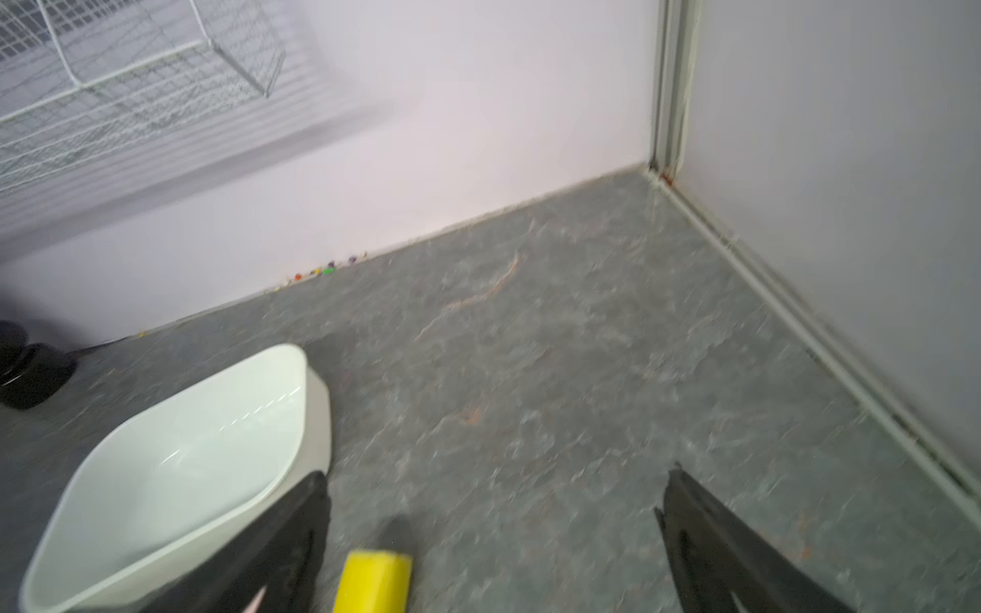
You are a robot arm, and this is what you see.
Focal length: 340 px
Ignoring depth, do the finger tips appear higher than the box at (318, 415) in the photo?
no
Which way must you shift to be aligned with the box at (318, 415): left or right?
left
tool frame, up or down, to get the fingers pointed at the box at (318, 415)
down
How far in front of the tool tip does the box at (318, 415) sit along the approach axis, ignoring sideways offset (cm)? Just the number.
19.6
